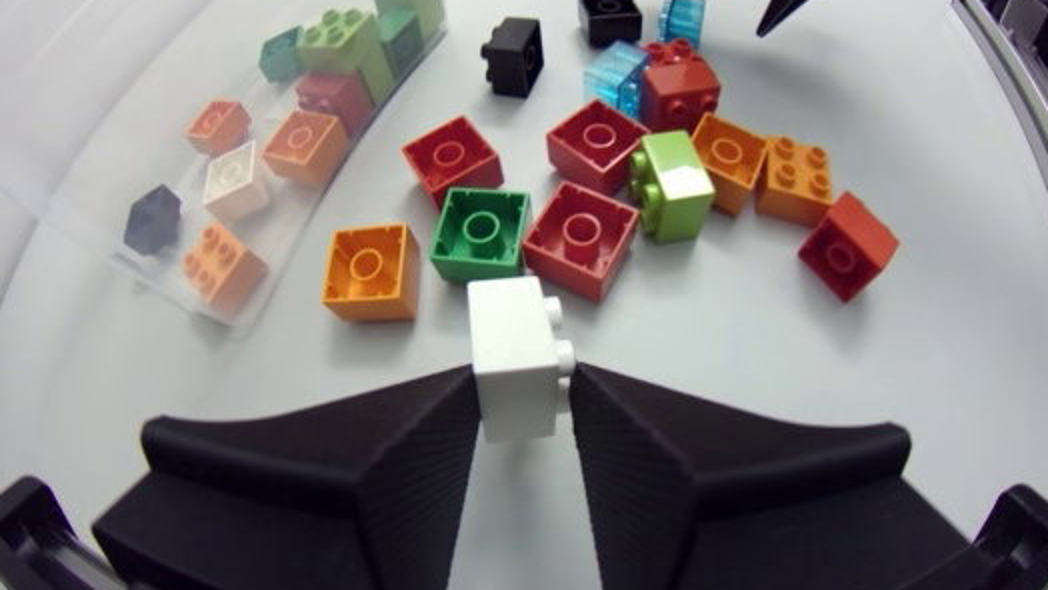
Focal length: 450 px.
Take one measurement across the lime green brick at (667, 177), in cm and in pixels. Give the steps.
Real span ≈ 4.2 cm
Endpoints: (652, 134), (688, 236)
Apparent span = sqrt((688 - 652)^2 + (236 - 134)^2) = 108 px
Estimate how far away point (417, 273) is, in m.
0.175
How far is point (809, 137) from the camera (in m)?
0.199
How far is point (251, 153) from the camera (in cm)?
15.1
